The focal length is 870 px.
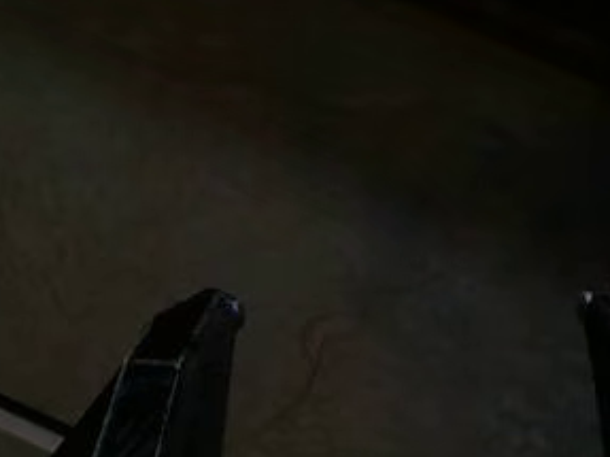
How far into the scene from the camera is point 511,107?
150 millimetres

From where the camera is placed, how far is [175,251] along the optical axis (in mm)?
202

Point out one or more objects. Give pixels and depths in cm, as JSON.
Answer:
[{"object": "cabinet drawers", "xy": [300, 353], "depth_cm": 20.9}]

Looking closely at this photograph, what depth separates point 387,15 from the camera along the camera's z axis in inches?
5.82

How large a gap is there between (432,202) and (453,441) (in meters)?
0.071

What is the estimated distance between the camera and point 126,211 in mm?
199

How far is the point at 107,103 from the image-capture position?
0.182 meters

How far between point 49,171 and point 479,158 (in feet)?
0.327

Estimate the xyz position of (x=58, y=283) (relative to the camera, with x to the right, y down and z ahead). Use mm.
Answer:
(-63, 14, 225)

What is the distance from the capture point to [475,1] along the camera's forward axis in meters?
0.141

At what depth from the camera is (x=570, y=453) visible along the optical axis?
0.198 metres

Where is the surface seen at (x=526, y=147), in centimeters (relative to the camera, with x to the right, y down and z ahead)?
(4.0, -1.5, 15.4)

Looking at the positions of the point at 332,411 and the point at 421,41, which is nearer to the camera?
the point at 421,41

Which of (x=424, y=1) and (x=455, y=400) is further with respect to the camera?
(x=455, y=400)

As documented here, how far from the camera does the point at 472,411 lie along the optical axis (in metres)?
0.201

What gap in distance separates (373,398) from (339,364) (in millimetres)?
13

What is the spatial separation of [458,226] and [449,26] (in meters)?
0.042
